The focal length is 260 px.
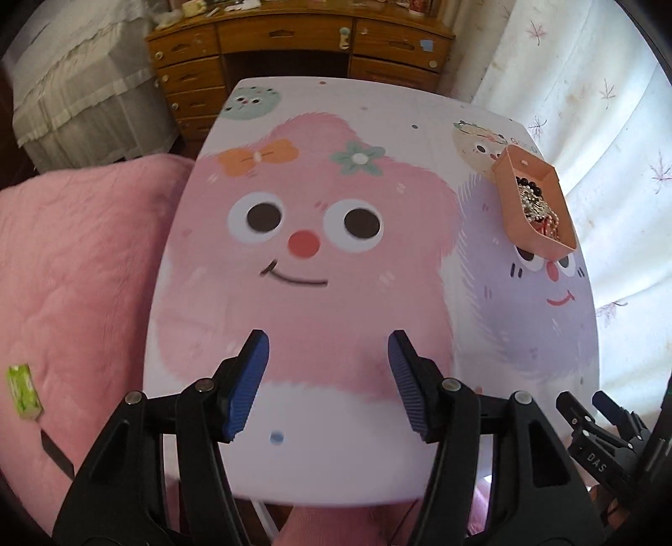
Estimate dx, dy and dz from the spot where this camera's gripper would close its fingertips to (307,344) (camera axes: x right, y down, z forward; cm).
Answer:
(-2.2, 4.5, 11.7)

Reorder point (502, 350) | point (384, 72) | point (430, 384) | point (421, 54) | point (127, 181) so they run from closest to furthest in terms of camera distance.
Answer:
point (430, 384), point (502, 350), point (127, 181), point (421, 54), point (384, 72)

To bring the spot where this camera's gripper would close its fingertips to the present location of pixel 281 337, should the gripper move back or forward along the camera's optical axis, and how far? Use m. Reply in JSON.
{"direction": "forward", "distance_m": 0.118}

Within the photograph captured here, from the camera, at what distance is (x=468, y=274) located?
11.12 inches

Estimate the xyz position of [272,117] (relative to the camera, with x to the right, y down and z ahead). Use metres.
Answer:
(-0.095, -0.242, 0.371)

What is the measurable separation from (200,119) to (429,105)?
3.612 feet

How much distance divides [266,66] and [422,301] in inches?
40.62

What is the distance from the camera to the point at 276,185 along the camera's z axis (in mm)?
316

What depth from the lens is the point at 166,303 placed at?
25.4 cm

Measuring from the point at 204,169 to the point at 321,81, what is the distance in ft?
0.978

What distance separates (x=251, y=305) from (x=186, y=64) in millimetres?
1123

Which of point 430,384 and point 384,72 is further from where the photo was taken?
point 384,72

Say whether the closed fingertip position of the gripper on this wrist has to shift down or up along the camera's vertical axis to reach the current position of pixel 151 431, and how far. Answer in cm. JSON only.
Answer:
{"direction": "down", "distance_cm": 1.8}

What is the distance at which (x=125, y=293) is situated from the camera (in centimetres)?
40.8

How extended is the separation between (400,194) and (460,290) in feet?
0.469

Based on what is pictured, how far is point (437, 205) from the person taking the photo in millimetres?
318

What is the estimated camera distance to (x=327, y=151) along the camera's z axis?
34.3 centimetres

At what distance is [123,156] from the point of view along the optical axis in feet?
3.502

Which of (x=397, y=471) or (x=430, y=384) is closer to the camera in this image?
(x=430, y=384)

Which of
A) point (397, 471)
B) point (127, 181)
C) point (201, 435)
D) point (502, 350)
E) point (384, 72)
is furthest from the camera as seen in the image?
point (384, 72)

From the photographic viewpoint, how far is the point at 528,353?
0.247 m

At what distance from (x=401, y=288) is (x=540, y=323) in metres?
0.221

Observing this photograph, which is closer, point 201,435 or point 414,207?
point 201,435

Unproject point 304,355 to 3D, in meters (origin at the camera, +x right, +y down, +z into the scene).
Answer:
(-0.025, 0.090, 0.243)

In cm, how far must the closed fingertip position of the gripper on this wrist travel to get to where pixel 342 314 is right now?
13.1

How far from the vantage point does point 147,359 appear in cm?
22.8

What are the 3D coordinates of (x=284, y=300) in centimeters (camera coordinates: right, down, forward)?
(-4.6, 3.8, 26.3)
